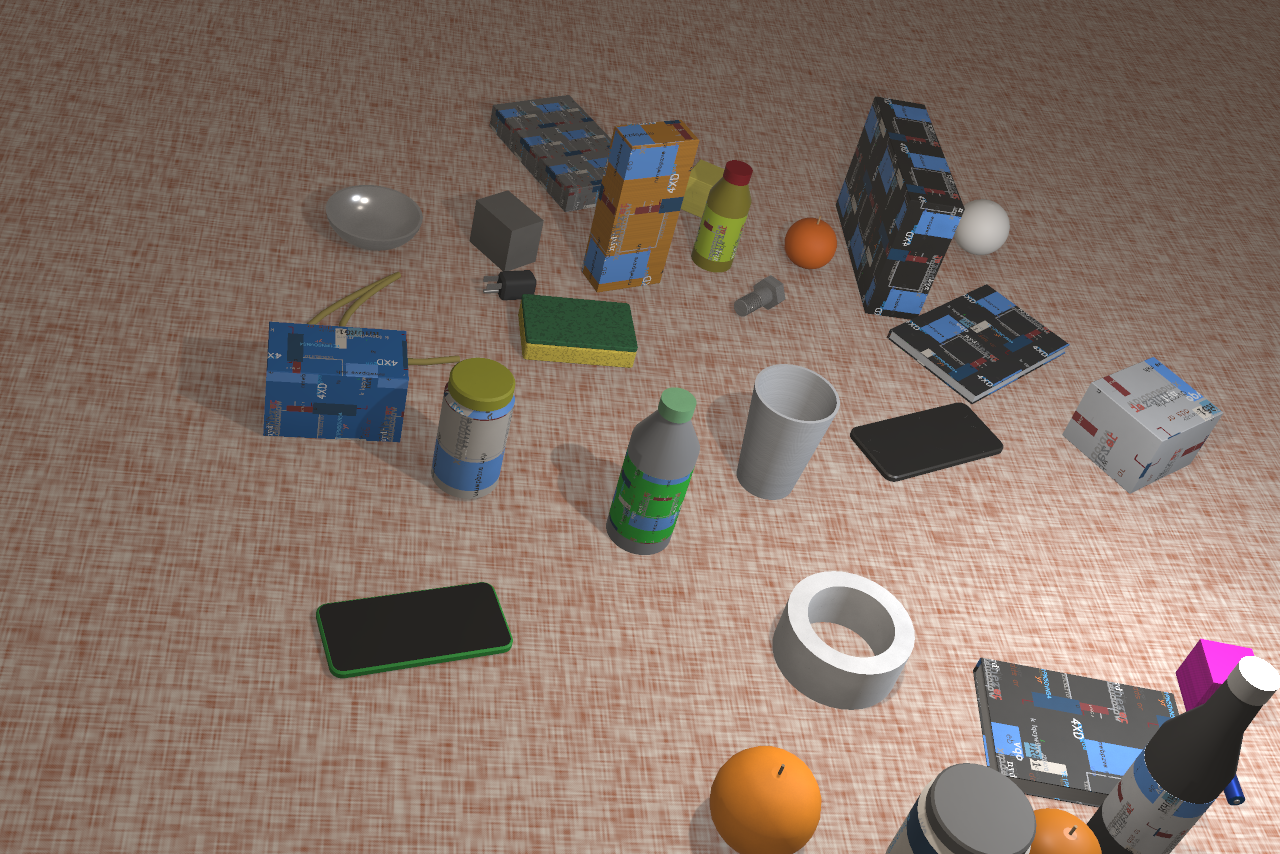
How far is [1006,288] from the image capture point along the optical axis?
1722 mm

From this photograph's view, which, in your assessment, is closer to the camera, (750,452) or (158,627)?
(158,627)

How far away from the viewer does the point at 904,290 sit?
5.252 ft

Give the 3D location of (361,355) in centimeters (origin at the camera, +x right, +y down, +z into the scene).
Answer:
(-24.6, -6.3, 127.0)

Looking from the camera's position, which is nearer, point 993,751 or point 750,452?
point 993,751

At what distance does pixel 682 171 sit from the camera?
4.847 ft

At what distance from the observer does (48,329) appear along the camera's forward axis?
1.323m

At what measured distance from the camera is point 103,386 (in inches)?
50.57

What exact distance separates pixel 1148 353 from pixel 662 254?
59.5 centimetres

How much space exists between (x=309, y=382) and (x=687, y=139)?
46.7 cm

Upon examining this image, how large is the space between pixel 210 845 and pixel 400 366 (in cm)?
45.1

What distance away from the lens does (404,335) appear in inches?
51.29

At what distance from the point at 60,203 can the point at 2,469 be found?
0.381m

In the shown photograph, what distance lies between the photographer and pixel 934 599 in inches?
51.60

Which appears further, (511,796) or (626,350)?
(626,350)

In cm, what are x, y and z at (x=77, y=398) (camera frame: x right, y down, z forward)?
(-49.5, -2.5, 126.7)

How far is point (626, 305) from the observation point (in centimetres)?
149.1

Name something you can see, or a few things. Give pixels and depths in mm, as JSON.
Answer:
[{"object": "bowl", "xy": [373, 217], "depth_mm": 1549}, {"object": "box", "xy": [1141, 424], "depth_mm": 1448}]
